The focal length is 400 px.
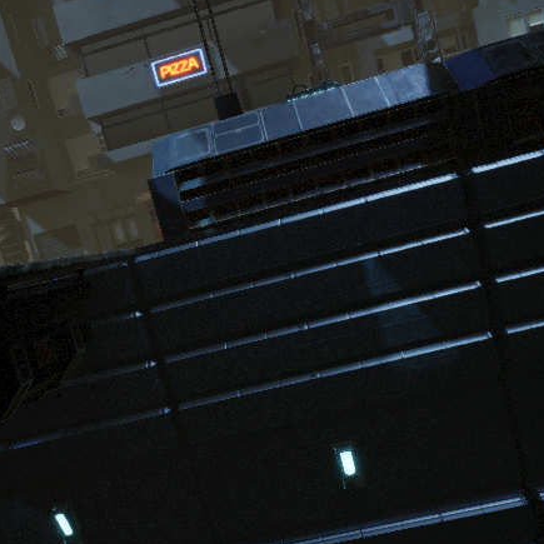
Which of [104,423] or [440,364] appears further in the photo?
[104,423]

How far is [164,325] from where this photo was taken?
7245 millimetres

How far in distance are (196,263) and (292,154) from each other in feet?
8.55

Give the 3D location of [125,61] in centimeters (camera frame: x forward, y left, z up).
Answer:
(1644, 599, 863)

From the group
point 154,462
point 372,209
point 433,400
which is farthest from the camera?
point 154,462

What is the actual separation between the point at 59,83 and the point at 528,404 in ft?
73.7

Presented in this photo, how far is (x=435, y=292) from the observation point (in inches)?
274

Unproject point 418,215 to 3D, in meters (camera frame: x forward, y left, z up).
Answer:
(6.75, -2.49, 0.96)

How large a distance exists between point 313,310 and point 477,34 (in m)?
18.1

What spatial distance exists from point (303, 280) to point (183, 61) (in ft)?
42.4

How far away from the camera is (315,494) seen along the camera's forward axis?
7.67 m

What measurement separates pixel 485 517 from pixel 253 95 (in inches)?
609

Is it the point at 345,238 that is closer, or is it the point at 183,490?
the point at 345,238

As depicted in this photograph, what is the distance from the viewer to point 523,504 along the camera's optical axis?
722 cm

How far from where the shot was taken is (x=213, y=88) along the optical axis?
16.4 m

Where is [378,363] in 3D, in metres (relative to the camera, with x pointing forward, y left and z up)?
(7.09, -1.89, -1.62)

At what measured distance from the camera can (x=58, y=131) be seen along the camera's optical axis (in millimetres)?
19605

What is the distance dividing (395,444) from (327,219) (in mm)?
4383

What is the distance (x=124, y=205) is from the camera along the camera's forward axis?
20.1m

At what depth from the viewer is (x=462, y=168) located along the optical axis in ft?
23.0

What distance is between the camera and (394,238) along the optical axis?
6.86m

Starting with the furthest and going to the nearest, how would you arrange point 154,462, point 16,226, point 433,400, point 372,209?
point 16,226 > point 154,462 > point 433,400 > point 372,209

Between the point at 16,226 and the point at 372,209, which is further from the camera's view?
the point at 16,226
